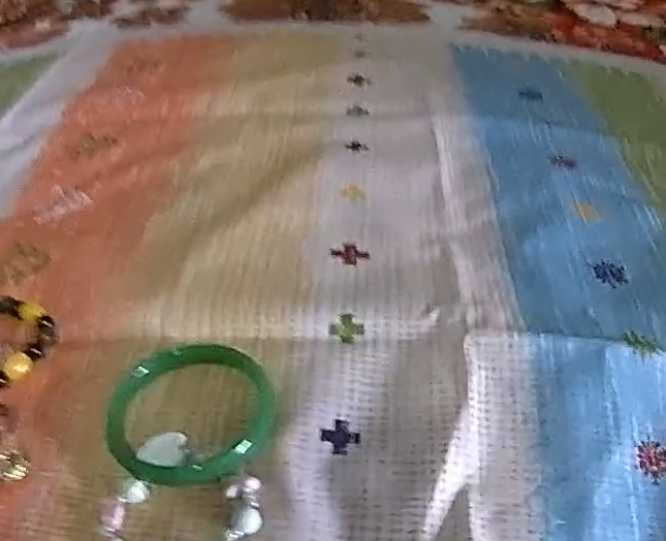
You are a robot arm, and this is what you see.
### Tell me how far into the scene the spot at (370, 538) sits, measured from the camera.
Depth: 21.6 centimeters.

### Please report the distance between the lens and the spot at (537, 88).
51.9 centimeters.

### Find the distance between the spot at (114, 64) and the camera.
55.6 centimeters.

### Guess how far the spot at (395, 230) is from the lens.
About 35.2 centimeters.

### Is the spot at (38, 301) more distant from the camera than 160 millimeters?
Yes.

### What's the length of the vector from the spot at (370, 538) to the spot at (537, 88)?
I get 43.1 centimeters.

